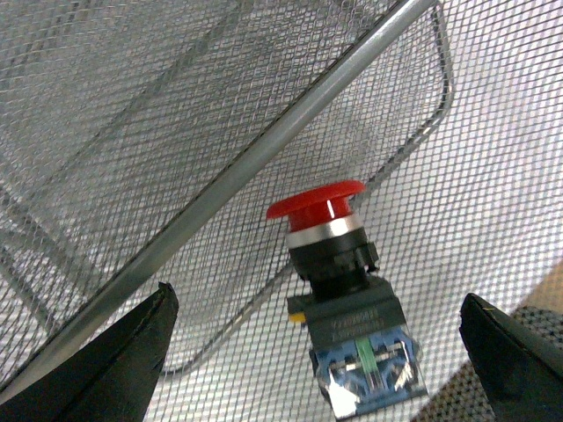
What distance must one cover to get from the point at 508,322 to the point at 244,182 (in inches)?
3.16

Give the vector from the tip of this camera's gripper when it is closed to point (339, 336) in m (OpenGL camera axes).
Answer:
(0.011, -0.020, -0.019)

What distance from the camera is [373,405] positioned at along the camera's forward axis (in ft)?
0.385

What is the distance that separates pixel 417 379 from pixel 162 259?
93 mm

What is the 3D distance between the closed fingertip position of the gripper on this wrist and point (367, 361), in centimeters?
4.0

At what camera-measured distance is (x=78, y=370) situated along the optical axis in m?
0.068

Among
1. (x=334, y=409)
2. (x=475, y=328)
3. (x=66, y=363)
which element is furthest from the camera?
(x=334, y=409)

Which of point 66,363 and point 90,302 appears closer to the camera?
point 66,363

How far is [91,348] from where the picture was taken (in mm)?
74

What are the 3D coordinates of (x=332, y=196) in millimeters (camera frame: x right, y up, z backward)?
(19, 7, -127)

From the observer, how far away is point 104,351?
0.073 meters

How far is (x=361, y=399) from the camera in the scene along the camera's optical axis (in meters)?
0.118

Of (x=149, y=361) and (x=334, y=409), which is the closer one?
(x=149, y=361)

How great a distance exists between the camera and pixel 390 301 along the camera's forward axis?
0.400 ft

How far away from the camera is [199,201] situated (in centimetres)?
10.8

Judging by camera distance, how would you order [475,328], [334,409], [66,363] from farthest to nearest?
[334,409] → [475,328] → [66,363]

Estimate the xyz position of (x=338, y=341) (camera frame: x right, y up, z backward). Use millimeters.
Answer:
(20, -43, -121)

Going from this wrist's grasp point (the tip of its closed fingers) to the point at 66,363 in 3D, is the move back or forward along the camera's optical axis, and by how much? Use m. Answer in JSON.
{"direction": "back", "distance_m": 0.031}

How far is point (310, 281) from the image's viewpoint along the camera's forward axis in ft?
0.428

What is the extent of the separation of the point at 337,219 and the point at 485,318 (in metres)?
0.055

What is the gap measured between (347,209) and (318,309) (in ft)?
0.123

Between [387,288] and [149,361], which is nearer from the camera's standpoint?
[149,361]

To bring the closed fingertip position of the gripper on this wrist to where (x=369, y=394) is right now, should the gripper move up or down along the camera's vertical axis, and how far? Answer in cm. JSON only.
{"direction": "down", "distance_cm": 3.9}

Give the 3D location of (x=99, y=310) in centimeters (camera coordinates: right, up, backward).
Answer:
(-5.3, -2.7, -10.1)

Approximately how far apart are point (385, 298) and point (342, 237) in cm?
2.6

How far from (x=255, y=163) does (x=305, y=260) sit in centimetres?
4.2

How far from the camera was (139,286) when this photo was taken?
104 mm
